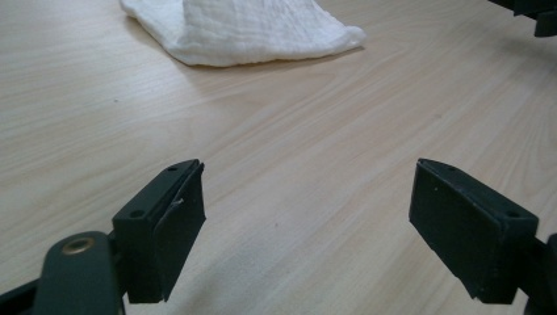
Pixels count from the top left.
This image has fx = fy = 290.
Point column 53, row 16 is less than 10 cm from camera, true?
No
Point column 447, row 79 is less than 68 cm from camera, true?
Yes
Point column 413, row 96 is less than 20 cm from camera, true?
No
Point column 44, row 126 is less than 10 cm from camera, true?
No
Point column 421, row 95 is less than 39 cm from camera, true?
Yes
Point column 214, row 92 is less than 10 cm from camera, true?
No
